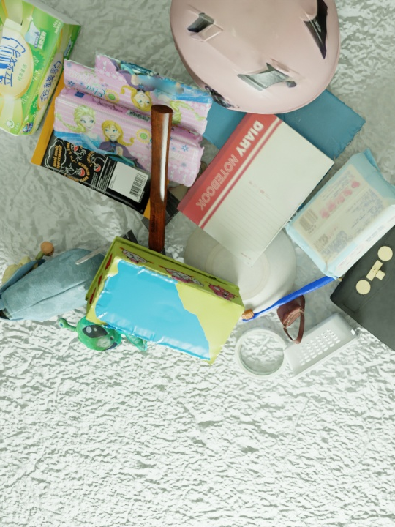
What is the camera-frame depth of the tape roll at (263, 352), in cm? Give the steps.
Edge pixels: (234, 347), (286, 346)
Real size across the line of sight ≈ 8.9 cm
Size in pixels = sqrt((286 - 234)^2 + (347 - 346)^2) = 52 px
Focal length ≈ 670 px
Distance = focal length * real size / size in pixels = 670 * 8.9 / 52 = 114.7 cm
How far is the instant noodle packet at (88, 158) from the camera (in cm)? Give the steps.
Edge pixels: (40, 130), (150, 183)
Real size across the line of sight ≈ 19.4 cm
Size in pixels = sqrt((150 - 40)^2 + (183 - 130)^2) = 122 px
Distance = focal length * real size / size in pixels = 670 * 19.4 / 122 = 106.5 cm
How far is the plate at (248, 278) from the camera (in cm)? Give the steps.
Edge pixels: (184, 261), (296, 261)
Real size across the line of sight ≈ 18.3 cm
Size in pixels = 296 - 184 = 112 px
Distance = focal length * real size / size in pixels = 670 * 18.3 / 112 = 109.5 cm
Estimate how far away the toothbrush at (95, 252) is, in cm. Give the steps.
Edge pixels: (75, 263), (132, 234)
Real size across the line of sight ≈ 9.9 cm
Size in pixels = sqrt((132 - 75)^2 + (263 - 234)^2) = 64 px
Distance = focal length * real size / size in pixels = 670 * 9.9 / 64 = 103.6 cm
